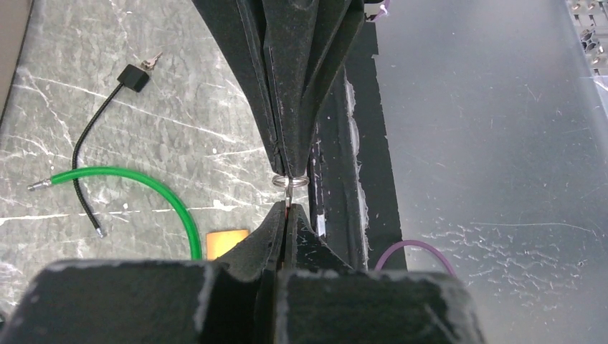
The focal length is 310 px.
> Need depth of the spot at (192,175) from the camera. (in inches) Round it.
17 inches.
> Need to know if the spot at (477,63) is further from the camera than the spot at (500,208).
Yes.
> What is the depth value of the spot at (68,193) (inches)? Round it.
17 inches.
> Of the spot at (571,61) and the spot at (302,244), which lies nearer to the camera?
The spot at (302,244).
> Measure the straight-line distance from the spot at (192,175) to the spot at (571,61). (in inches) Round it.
26 inches.
